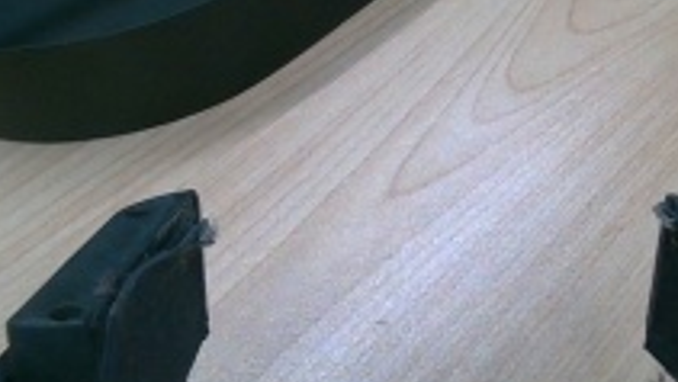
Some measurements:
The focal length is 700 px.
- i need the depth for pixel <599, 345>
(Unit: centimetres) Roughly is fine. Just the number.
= 13
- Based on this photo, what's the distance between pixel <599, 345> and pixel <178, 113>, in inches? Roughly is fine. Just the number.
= 5
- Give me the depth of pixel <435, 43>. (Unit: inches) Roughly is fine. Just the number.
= 8
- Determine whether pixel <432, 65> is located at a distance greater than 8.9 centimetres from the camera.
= Yes
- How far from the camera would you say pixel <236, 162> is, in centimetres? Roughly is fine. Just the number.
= 18
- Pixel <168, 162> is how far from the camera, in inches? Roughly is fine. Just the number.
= 7
